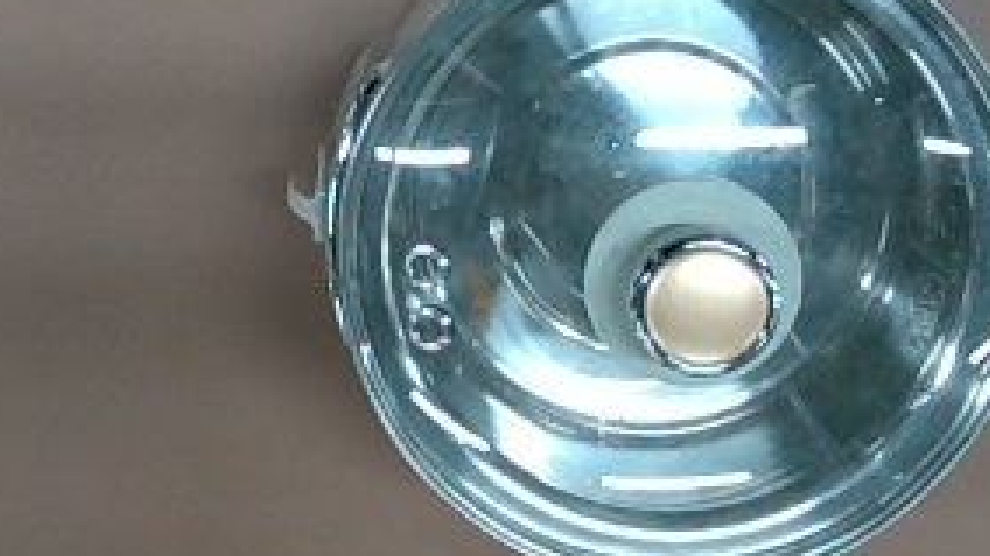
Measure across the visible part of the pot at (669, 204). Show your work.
Real size ≈ 24.7 cm
Edge pixels: (401, 450), (958, 32)
Size in the image = √((958 - 401)² + (450 - 32)²) = 696 px
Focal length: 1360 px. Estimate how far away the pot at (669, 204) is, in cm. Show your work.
Distance from the camera = focal length · real size / size in the image = 1360 · 24.7 / 696 = 48.3 cm
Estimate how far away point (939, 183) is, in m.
0.512
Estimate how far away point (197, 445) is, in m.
0.624
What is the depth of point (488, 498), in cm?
49.6
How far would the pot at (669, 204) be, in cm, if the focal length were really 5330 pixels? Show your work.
Distance from the camera = focal length · real size / size in the image = 5330 · 24.7 / 696 = 189.2 cm
